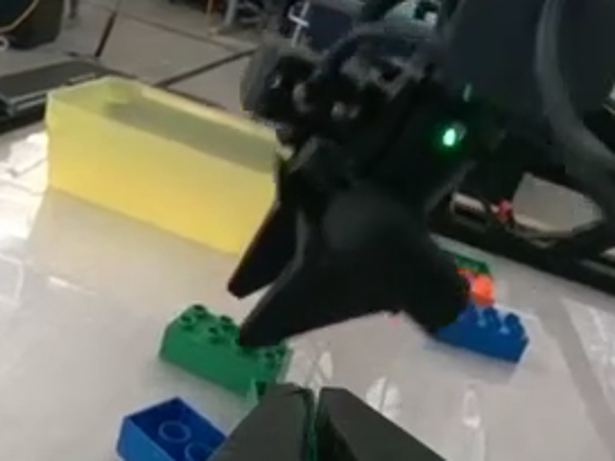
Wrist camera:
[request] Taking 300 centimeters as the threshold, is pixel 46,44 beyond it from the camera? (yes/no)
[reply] yes
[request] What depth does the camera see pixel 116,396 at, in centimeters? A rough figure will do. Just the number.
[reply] 35
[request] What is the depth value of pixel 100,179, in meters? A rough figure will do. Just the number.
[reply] 0.53
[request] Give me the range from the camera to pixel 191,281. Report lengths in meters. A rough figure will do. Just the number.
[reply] 0.48
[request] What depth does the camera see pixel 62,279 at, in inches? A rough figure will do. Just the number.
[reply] 17
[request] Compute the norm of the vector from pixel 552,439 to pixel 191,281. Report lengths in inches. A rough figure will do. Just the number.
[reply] 10
